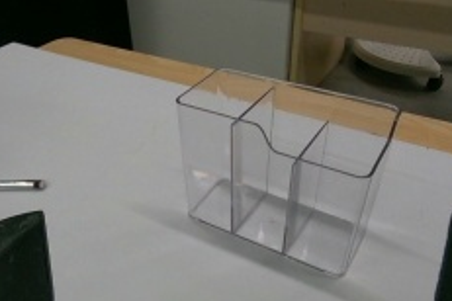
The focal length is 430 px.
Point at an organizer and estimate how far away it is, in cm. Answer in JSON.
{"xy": [276, 126], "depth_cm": 31.0}
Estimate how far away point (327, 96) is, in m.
0.279
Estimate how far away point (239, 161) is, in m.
0.272
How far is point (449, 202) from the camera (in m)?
0.335
